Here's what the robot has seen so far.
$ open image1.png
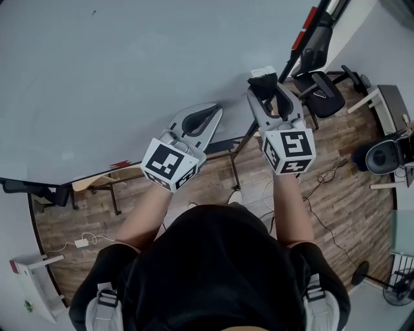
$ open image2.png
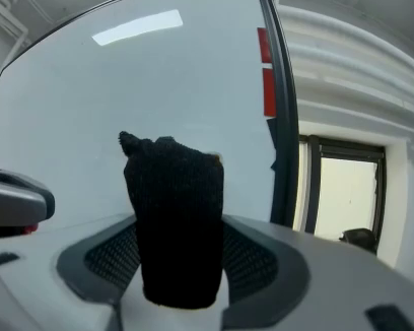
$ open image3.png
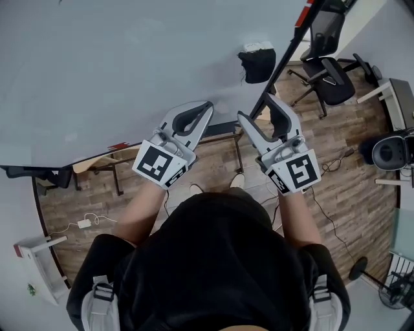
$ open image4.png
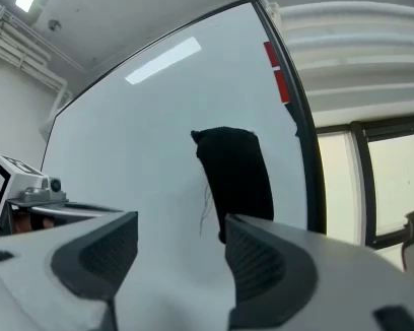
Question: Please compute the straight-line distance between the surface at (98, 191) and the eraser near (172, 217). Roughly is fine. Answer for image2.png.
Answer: About 0.12 metres, straight-line.

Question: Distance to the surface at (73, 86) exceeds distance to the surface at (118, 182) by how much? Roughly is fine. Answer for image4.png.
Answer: 1.55 metres farther.

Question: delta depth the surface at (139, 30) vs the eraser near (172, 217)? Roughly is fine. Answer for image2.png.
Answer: Around 0.09 metres deeper.

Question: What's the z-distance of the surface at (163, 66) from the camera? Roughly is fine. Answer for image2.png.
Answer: Maybe 0.16 metres.

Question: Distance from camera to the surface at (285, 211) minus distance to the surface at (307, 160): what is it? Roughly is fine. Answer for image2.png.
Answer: My estimate is -1.16 metres.

